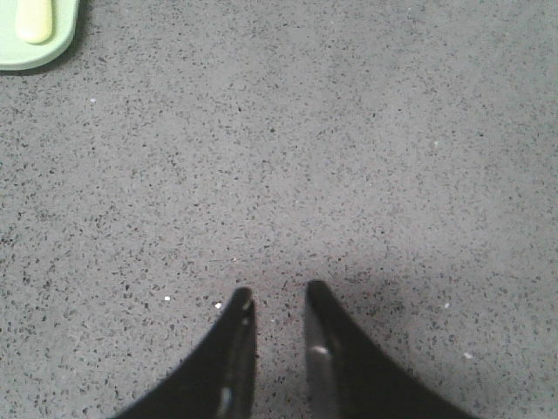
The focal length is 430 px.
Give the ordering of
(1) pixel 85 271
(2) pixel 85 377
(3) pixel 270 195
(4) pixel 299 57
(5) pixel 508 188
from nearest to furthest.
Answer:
1. (2) pixel 85 377
2. (1) pixel 85 271
3. (3) pixel 270 195
4. (5) pixel 508 188
5. (4) pixel 299 57

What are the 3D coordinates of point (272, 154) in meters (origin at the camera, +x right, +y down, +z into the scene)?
(-0.003, -0.029, 0.277)

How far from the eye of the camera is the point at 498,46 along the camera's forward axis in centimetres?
33.9

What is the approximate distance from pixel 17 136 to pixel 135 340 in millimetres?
145

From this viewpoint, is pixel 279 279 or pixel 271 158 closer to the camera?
pixel 279 279

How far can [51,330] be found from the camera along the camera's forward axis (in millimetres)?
221

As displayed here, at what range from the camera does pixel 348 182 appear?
0.903ft

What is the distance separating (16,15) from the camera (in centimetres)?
29.9

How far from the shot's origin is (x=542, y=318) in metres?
0.253

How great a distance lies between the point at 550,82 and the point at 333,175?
195mm

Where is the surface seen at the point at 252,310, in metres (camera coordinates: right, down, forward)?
(-0.005, 0.025, 0.097)

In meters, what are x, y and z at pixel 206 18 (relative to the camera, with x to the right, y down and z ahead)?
(-0.052, -0.133, 0.318)

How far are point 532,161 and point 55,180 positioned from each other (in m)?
0.309

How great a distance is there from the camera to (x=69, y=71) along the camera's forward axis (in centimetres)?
28.6

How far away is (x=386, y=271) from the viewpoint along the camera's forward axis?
254 mm

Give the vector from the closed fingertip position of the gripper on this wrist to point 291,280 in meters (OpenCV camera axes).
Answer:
(0.006, 0.014, 0.129)

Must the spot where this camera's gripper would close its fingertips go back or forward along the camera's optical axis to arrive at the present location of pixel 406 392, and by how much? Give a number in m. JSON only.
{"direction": "back", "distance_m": 0.050}

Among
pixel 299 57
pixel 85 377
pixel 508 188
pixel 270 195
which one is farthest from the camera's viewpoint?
pixel 299 57

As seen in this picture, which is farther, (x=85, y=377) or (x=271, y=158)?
(x=271, y=158)

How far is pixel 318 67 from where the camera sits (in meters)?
0.311

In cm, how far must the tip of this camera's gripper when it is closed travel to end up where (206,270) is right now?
13.3

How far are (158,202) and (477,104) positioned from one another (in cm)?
23.4

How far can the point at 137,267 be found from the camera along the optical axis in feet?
0.783

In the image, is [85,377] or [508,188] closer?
[85,377]

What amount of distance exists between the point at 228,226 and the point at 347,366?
0.184m

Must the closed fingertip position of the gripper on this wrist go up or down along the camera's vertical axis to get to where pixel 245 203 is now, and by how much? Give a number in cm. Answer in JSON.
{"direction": "up", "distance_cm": 2.9}

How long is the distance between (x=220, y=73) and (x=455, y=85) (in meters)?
0.172
